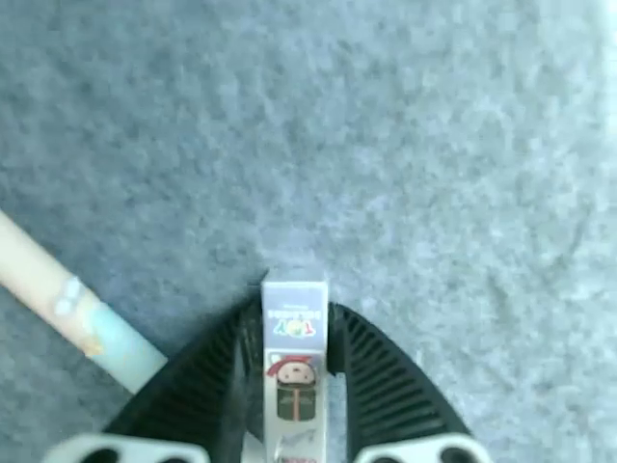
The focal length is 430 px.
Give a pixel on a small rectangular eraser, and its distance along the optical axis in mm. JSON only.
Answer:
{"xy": [294, 338], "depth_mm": 108}

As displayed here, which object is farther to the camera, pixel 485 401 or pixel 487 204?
pixel 485 401

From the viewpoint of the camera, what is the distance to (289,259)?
0.12 m

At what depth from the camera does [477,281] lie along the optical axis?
0.12 m

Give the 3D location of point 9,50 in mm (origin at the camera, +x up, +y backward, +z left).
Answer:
(41, -97, 70)

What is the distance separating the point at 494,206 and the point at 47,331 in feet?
0.41

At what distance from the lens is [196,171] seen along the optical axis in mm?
107

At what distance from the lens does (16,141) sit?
10.4 centimetres

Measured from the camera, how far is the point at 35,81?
10.0 centimetres

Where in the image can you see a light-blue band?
(125, 349)

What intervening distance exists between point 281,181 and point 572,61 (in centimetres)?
7.3

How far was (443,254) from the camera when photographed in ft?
0.38

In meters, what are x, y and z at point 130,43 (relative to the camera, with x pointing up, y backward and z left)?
(0.042, -0.097, 0.042)

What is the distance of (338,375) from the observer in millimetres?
121

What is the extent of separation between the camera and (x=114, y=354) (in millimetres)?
113

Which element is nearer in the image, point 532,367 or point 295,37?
point 295,37

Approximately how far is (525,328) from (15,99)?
0.469 ft

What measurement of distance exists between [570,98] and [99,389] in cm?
14.9
